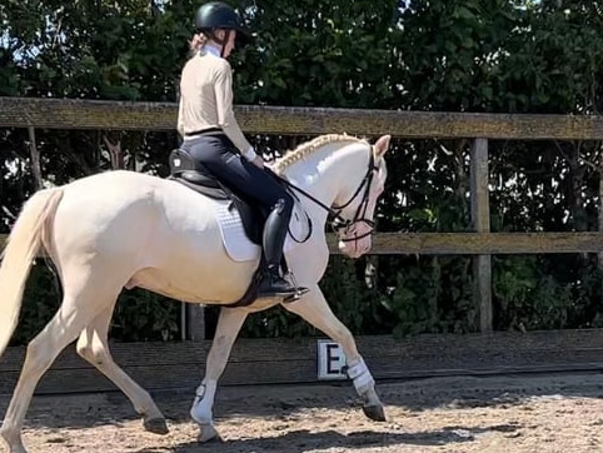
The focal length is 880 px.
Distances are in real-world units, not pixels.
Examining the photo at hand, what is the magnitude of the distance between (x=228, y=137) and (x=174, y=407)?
7.05 ft

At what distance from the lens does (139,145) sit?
6.76 metres

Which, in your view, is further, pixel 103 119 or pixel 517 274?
pixel 517 274

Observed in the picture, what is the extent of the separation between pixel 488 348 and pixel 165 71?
3442mm

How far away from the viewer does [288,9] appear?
708 centimetres

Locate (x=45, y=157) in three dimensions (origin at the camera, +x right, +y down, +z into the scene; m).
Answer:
(-1.93, -0.52, 6.54)

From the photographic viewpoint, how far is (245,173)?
16.2 ft

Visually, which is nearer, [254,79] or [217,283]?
[217,283]

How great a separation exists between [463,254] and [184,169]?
308cm

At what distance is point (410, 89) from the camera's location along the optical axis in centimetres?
767

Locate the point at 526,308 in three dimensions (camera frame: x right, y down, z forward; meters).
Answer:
(1.94, 0.71, 7.80)

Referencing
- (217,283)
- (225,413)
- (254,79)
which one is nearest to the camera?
(217,283)

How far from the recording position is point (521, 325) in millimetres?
7798

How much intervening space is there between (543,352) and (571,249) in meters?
0.90

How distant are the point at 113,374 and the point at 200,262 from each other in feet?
2.86

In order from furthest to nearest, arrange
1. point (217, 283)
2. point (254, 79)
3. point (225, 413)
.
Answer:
1. point (254, 79)
2. point (225, 413)
3. point (217, 283)

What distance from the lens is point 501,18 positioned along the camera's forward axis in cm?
766

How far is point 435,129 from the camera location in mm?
7170

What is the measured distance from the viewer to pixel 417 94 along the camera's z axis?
25.2 ft

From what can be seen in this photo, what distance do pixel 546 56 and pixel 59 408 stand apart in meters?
5.08

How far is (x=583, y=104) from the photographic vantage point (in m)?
8.30

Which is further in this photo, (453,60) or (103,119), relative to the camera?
(453,60)

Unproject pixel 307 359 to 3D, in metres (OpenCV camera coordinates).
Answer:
(0.04, 1.02, 6.80)
